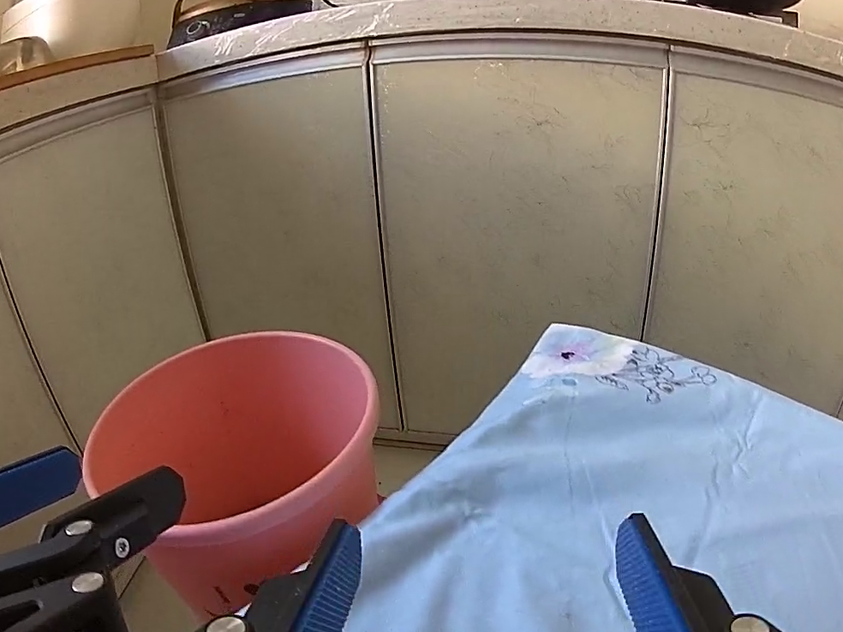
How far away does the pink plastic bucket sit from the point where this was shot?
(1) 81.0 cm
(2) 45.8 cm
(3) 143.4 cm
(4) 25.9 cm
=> (2) 45.8 cm
